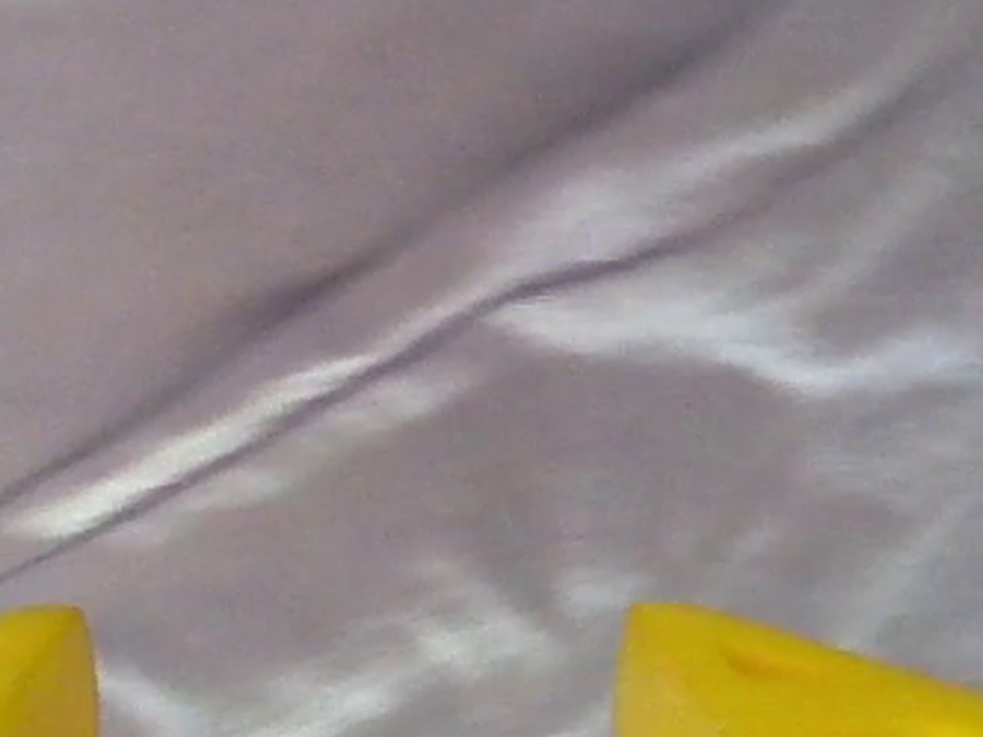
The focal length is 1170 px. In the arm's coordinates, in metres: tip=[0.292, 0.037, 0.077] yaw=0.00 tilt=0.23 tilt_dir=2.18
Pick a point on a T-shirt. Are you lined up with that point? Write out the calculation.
T-shirt: pixel (377, 359)
Spot straight below the gripper: (412, 360)
Offset right in the picture ≈ -0.005 m
Offset up in the picture ≈ 0.000 m
Picture right, in the arm's axes = (cos(yaw), sin(yaw)) = (cos(0.00), sin(0.00)) = (1.000, 0.000)
Picture up, in the arm's axes = (-sin(yaw), cos(yaw)) = (0.000, 1.000)
Move = offset right × picture right + offset up × picture up = -0.005 × (1.000, 0.000) + 0.000 × (0.000, 1.000) = (-0.005, 0.000) m
Goal = tip + move = (0.292, 0.037) + (-0.005, 0.000) = (0.287, 0.037) m
Distance to move = √((-0.005)² + 0.000²) = 0.005 m
Lined up (within 0.02 m)? 0.005 < 0.02, so yes
